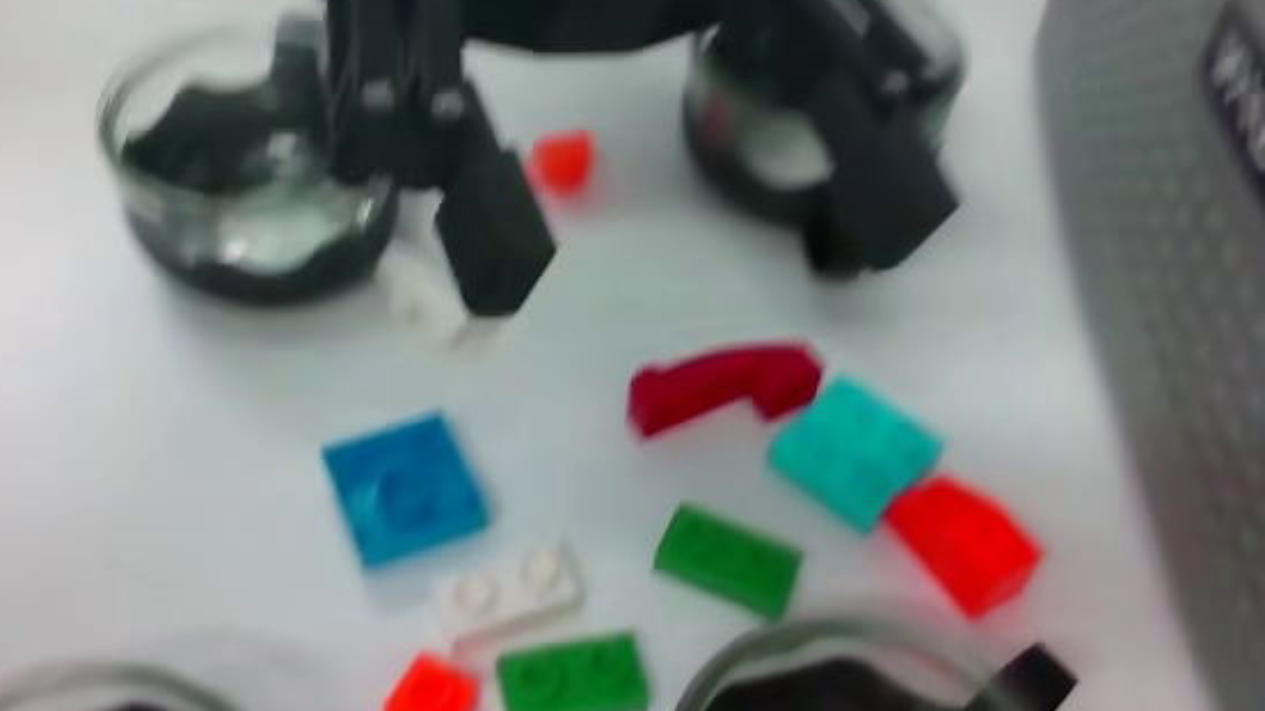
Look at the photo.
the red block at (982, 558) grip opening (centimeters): 2.2
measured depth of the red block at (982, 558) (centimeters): 31.7
